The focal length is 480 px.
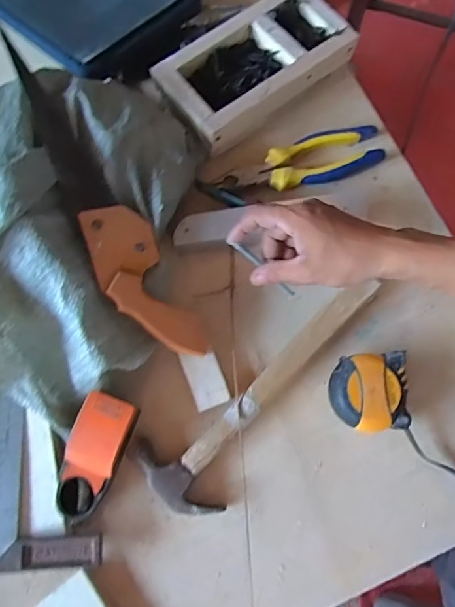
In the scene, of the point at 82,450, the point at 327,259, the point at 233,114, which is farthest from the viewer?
the point at 233,114

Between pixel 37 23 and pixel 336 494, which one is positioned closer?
pixel 336 494

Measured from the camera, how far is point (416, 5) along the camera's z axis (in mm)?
1554

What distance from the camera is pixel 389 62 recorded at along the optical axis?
4.488 ft

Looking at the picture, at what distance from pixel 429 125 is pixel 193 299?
1.323m

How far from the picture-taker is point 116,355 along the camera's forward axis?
0.440 meters

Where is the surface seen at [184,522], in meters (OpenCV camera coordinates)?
(-0.042, 0.211, 0.469)

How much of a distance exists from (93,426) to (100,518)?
9.3 cm

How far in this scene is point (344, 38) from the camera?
1.757 ft

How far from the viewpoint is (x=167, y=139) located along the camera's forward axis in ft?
1.651

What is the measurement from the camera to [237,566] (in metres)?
0.462

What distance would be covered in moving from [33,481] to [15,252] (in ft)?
0.725

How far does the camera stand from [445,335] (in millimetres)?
500

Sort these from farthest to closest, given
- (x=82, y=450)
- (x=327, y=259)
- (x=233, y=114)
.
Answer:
1. (x=233, y=114)
2. (x=82, y=450)
3. (x=327, y=259)

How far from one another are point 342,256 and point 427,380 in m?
0.180

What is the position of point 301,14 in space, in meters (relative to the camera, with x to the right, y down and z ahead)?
(0.087, -0.341, 0.556)

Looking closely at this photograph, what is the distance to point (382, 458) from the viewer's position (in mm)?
478

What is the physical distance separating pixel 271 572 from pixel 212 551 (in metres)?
0.058

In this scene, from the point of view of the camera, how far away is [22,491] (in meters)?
0.465

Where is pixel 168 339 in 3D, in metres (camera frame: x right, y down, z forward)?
(-0.057, 0.034, 0.463)

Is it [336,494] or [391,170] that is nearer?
[336,494]

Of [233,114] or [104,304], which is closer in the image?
[104,304]

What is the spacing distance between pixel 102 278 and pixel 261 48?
336 millimetres
